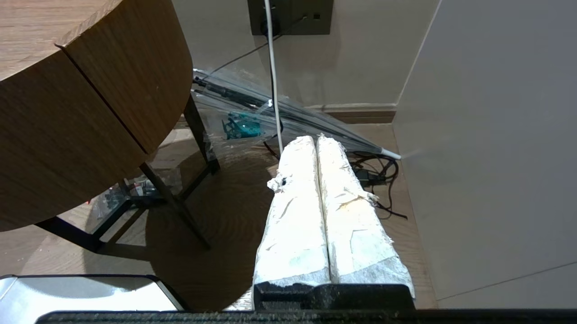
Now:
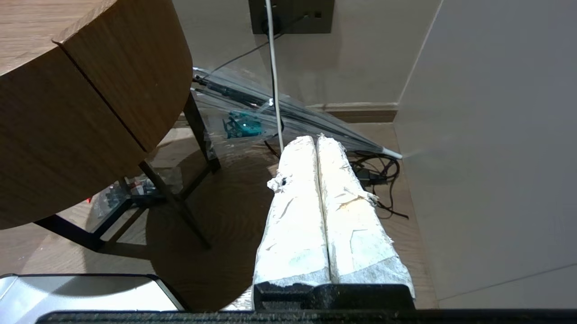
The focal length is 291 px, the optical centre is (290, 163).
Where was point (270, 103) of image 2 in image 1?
[269, 104]
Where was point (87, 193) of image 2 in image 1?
[88, 195]
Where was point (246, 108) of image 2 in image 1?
[246, 109]
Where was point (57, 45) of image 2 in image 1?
[59, 48]
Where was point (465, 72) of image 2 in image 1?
[463, 73]
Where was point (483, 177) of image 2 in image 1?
[481, 178]
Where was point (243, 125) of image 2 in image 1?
[242, 126]
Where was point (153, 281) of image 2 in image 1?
[153, 282]
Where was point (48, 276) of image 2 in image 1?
[48, 277]
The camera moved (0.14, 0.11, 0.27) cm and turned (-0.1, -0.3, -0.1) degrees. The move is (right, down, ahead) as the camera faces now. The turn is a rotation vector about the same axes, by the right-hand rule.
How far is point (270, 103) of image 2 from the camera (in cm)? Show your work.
Match in image 1: (269, 104)
Lens distortion: small
With the camera's turn undone = (269, 104) rotated by (0.1, 0.3, 0.1) degrees = (271, 103)
Disparity in x = 271 - 270 = 1 px, too small to triangulate
Estimated depth: about 76.1 cm
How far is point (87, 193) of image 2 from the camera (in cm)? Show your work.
Match in image 1: (88, 195)
Lens distortion: small
With the camera's turn undone = (88, 195) rotated by (0.1, 0.3, 0.1) degrees = (90, 194)
Disparity in x = 90 - 87 = 3 px, too small to triangulate
Estimated depth: about 31.3 cm
